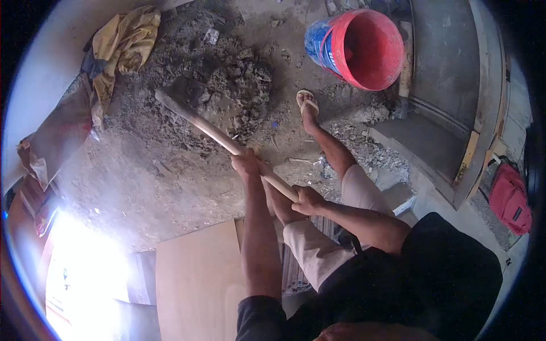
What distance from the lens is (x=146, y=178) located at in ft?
3.068

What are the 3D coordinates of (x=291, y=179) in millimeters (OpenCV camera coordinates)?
(152, 89, 1227)

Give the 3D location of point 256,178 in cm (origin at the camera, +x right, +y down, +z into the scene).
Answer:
(-3.7, 3.2, 48.0)

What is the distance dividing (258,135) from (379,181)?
124.6cm

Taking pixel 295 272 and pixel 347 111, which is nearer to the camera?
pixel 347 111

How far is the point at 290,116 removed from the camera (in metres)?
0.936

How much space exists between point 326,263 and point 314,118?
68.3 cm

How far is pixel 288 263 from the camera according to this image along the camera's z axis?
1225 mm

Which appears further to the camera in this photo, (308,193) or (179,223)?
(179,223)

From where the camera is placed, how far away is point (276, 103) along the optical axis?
2.875ft

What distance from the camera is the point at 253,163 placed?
50.7 centimetres

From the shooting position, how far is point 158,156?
88.8 cm

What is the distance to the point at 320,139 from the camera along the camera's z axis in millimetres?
796

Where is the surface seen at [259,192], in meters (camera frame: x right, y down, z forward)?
(-0.029, 0.067, 0.454)

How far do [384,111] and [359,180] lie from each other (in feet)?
2.368

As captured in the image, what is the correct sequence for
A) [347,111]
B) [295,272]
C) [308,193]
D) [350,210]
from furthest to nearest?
[295,272] > [347,111] > [308,193] > [350,210]

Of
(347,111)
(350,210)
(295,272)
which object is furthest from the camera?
(295,272)

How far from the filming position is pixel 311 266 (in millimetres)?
563

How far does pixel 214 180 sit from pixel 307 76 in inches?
31.90

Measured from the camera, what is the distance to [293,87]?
0.831 m

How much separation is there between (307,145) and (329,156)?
13.74 inches

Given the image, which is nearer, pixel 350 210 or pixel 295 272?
pixel 350 210

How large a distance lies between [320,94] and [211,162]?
2.397 feet
